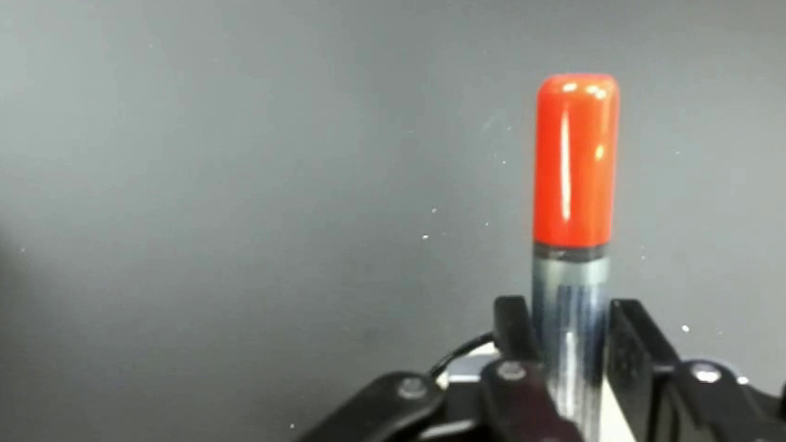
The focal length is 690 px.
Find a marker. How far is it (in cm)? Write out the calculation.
Location: (577, 95)
Endpoints: (533, 259), (608, 263)
Apparent size = √((608 − 533)² + (263 − 259)²) = 75 px
True size ≈ 1.7 cm
Depth = focal length × true size / apparent size = 690 × 1.7 / 75 = 15.6 cm
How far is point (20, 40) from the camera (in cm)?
29.8
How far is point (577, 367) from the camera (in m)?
0.160
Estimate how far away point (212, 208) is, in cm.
28.8
